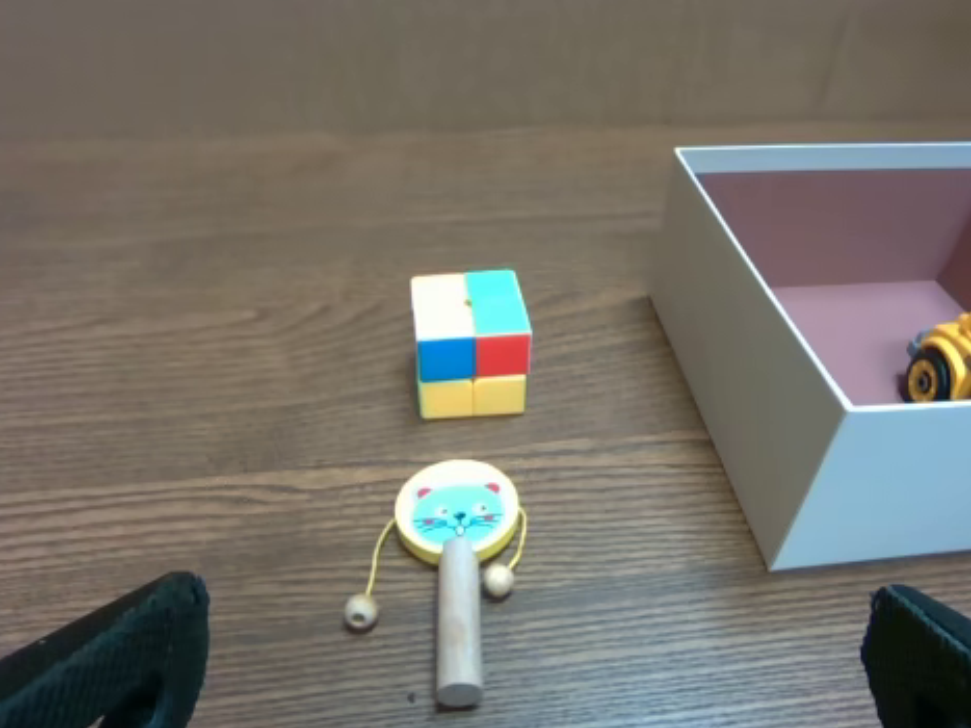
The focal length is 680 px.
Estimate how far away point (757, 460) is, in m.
0.269
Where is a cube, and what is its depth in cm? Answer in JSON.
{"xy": [470, 317], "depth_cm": 29.8}
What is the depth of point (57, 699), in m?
0.067
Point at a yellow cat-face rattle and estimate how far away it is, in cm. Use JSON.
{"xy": [458, 521], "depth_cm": 26.6}
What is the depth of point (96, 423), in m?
0.310
